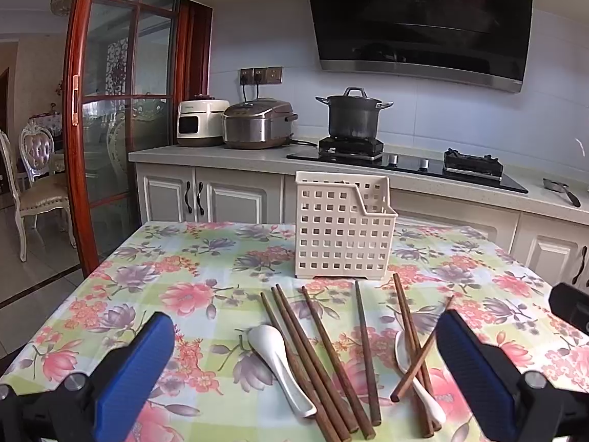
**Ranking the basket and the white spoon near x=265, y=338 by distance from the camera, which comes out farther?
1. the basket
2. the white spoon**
1

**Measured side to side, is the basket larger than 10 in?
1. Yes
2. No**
2

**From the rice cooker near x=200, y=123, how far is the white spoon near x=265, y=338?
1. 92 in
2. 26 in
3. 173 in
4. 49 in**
4

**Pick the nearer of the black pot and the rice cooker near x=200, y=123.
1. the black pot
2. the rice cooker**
1

